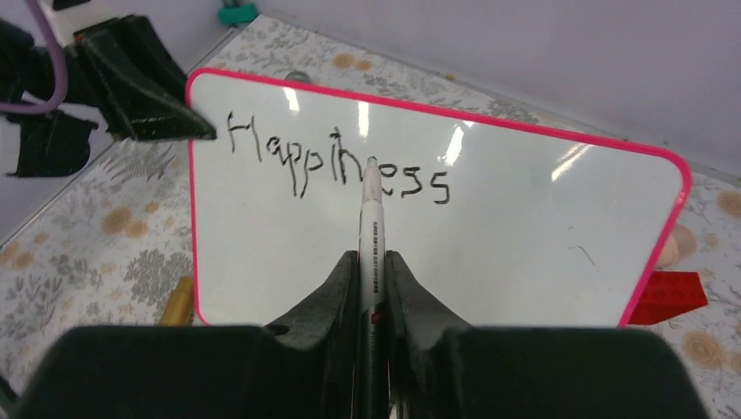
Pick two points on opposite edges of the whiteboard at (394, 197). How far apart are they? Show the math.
Real size ≈ 42.7 cm
Endpoints: (192, 196), (684, 199)
Apparent size = √((684 - 192)² + (199 - 196)²) = 492 px
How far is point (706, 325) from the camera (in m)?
0.417
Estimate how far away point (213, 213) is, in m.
0.395
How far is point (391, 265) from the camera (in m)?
0.125
